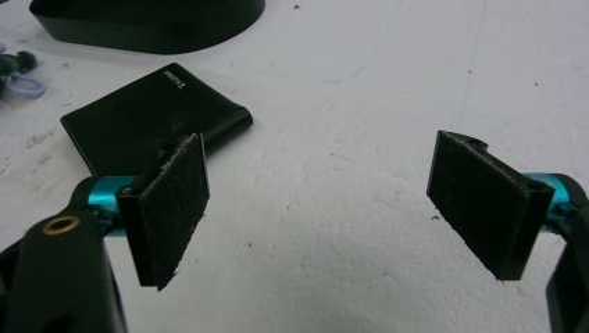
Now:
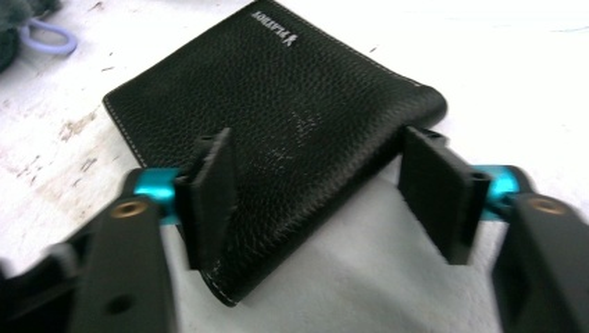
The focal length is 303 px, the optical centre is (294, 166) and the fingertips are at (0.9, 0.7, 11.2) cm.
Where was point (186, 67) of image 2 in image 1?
[118, 101]
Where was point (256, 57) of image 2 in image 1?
[160, 95]
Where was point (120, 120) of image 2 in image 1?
[71, 132]
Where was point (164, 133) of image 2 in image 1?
[102, 140]
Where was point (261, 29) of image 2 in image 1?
[167, 80]
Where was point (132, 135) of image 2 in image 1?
[79, 141]
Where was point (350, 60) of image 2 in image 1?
[211, 95]
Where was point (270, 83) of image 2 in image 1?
[163, 107]
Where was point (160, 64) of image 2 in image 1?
[101, 99]
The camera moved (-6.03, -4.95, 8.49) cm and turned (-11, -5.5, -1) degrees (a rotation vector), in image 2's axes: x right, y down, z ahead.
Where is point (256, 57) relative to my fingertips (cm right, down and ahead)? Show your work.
Same point in image 1: (160, 95)
Lens distortion: small
Without the rotation = (160, 95) rotated by (11, 5.5, 1) degrees = (188, 32)
Parallax in x = 188 − 256 = -68 px
Pixels from centre = 188 − 294 = -106 px
Depth = (focal length × move right − pixels from centre × move ahead) / parallax = (303 × (-6.03) − (-106) × 8.49) / (-68) = (-1827.09 − (-899.94)) / (-68) = -927.15 / (-68) = 13.6 cm
Right of the camera = (x − centre x) × depth / focal length = (256 − 294) × 13.6 / 303 = -1.7 cm
Down from the camera = (y − centre y) × depth / focal length = (57 − 166) × 13.6 / 303 = -4.9 cm
Offset = (right, down, depth) − fingertips = (-1.7, -4.9, 13.6) − (0.9, 0.7, 11.2) = (-2.6, -5.6, 2.4) cm
Between the fingers? no
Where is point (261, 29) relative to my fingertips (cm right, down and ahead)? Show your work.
Same point in image 1: (167, 80)
Lens distortion: small
Without the rotation = (167, 80) rotated by (11, 5.5, 1) degrees = (194, 15)
Parallax in x = 194 − 261 = -67 px
Pixels from centre = 194 − 294 = -100 px
Depth = (focal length × move right − pixels from centre × move ahead) / parallax = (303 × (-6.03) − (-100) × 8.49) / (-67) = (-1827.09 − (-849)) / (-67) = -978.09 / (-67) = 14.6 cm
Right of the camera = (x − centre x) × depth / focal length = (261 − 294) × 14.6 / 303 = -1.6 cm
Down from the camera = (y − centre y) × depth / focal length = (29 − 166) × 14.6 / 303 = -6.6 cm
Offset = (right, down, depth) − fingertips = (-1.6, -6.6, 14.6) − (0.9, 0.7, 11.2) = (-2.5, -7.3, 3.4) cm
Between the fingers? no
